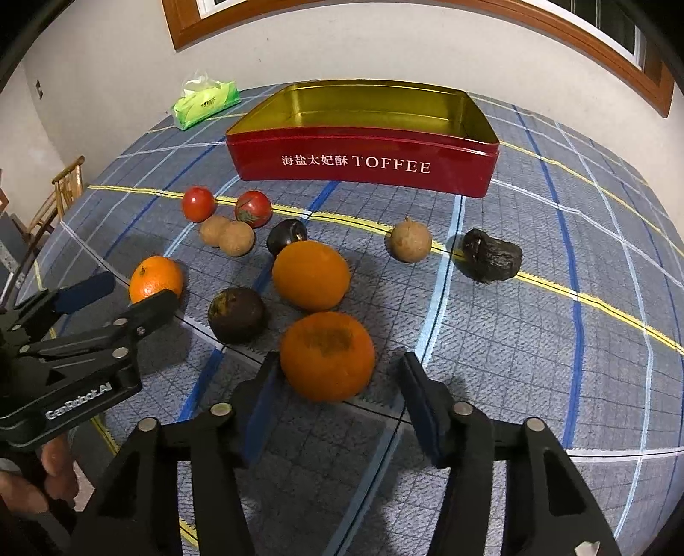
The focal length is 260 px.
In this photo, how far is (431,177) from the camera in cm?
18.1

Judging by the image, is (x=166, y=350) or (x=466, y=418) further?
(x=166, y=350)

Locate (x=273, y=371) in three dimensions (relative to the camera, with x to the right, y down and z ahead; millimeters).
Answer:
(-27, 33, 100)

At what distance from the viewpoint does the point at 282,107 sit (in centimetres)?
27.2

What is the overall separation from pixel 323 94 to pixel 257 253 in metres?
0.262

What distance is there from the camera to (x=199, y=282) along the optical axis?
16.5 centimetres

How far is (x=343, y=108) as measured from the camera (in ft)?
0.967

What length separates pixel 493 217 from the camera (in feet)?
0.565

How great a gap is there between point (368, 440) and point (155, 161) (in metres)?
0.468

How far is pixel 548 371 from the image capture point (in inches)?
4.36

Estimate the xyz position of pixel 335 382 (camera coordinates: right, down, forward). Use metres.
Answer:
(-0.002, 0.037, 0.100)

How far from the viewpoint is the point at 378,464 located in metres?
0.101

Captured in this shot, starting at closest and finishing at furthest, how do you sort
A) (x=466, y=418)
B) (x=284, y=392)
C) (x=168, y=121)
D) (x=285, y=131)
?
1. (x=466, y=418)
2. (x=284, y=392)
3. (x=285, y=131)
4. (x=168, y=121)

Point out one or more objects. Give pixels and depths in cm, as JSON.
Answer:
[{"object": "open red toffee tin", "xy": [364, 167], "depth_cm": 18.9}, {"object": "duller orange", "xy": [327, 355], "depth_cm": 10.1}]

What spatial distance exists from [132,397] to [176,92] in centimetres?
106.9

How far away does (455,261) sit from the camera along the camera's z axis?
6.13 inches

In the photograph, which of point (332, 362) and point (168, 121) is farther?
point (168, 121)

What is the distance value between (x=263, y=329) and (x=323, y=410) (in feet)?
0.182
